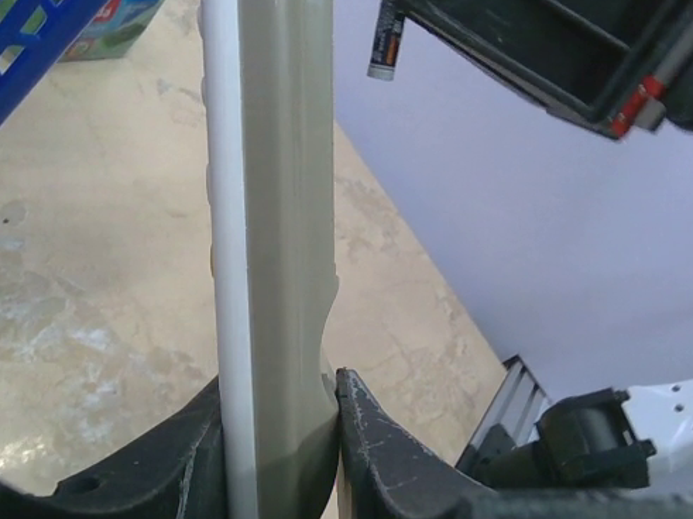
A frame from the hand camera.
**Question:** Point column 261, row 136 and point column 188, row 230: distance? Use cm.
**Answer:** about 35.8 centimeters

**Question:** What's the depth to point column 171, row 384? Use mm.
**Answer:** about 334 millimeters

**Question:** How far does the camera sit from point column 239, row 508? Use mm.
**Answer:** about 95 millimeters

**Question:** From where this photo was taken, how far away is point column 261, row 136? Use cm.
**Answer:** about 8.7 centimeters

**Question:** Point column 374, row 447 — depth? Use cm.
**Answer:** about 9.0 centimeters

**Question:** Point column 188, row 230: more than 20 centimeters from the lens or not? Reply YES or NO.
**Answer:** YES

